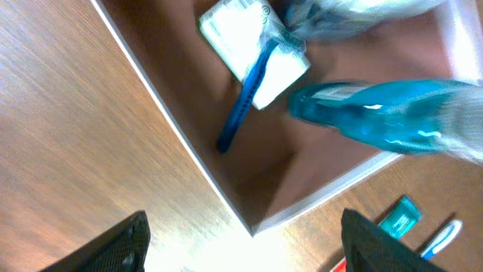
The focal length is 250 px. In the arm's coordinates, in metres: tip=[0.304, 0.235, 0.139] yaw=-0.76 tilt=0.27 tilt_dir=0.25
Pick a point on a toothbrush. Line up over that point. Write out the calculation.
Toothbrush: pixel (447, 235)
Spot straight below the gripper: (218, 141)
Offset right in the picture ≈ 0.279 m
Offset up in the picture ≈ -0.125 m
Picture right, in the arm's axes = (cos(yaw), sin(yaw)) = (cos(-0.76), sin(-0.76)) = (0.725, -0.689)
Picture up, in the arm's axes = (-sin(yaw), cos(yaw)) = (0.689, 0.725)
Move = offset right · picture right + offset up · picture up = 0.279 · (0.725, -0.689) + (-0.125) · (0.689, 0.725) = (0.116, -0.283) m
Goal = tip + move = (0.304, 0.235) + (0.116, -0.283) = (0.420, -0.048) m
Distance to move = √(0.116² + (-0.283)²) = 0.306 m
Lined up to begin with (within 0.02 m)? 0.306 ≥ 0.02, so no
